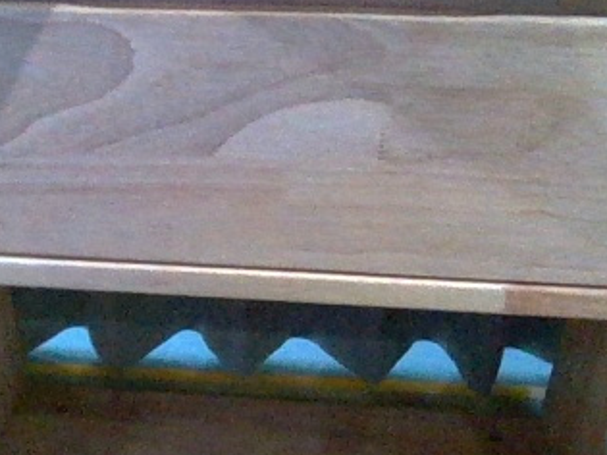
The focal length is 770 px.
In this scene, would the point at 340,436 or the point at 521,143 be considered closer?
the point at 521,143

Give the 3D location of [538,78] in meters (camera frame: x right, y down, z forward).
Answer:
(0.100, -0.064, 0.344)

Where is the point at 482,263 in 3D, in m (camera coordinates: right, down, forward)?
(0.088, 0.018, 0.391)

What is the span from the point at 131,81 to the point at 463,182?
0.525ft

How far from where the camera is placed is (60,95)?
0.352 meters

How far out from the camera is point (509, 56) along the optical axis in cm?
33.9

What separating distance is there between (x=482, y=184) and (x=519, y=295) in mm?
69

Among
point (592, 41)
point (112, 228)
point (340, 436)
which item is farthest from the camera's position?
point (340, 436)

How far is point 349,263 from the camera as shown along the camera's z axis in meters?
0.393

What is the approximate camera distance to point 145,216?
0.382m

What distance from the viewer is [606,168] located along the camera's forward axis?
363 mm

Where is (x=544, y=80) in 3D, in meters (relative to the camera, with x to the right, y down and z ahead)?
(0.103, -0.063, 0.344)

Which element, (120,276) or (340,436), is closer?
(120,276)

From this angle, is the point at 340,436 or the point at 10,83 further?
the point at 340,436

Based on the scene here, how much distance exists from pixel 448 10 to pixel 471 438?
1.808ft

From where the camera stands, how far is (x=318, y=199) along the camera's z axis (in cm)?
37.4

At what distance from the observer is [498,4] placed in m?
0.345

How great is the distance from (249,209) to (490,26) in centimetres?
13.6

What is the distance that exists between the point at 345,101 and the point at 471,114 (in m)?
0.056

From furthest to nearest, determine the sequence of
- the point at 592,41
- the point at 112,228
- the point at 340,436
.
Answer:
1. the point at 340,436
2. the point at 112,228
3. the point at 592,41

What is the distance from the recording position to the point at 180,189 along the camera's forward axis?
374 mm

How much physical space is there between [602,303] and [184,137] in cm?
22.5

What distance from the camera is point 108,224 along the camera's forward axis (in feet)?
1.265
